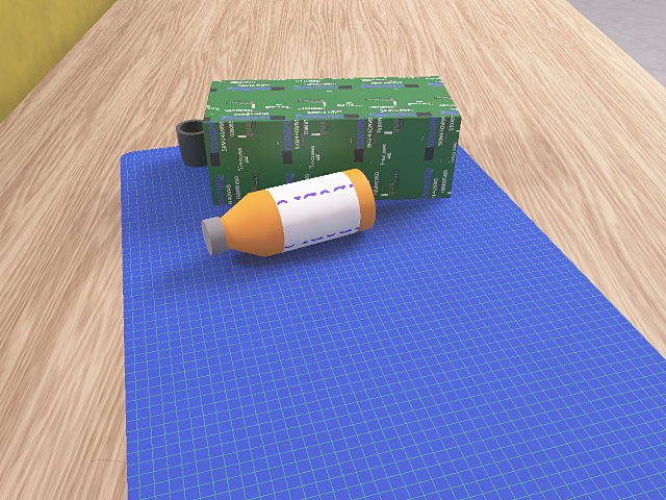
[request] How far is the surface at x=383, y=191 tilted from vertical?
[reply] 0 degrees
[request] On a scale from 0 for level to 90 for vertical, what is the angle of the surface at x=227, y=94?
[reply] 0 degrees
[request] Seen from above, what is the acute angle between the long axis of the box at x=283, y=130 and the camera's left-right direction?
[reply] 4 degrees
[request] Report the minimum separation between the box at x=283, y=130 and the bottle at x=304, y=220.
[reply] 0.6 in
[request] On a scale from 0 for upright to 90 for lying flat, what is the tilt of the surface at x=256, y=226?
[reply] 29 degrees
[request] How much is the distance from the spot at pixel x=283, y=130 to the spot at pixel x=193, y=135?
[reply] 5.0 in
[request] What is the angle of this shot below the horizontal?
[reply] 37 degrees
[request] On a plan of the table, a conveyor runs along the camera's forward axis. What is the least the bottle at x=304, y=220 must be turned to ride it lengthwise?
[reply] 65 degrees
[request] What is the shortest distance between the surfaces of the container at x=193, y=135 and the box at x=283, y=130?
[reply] 0.2 in
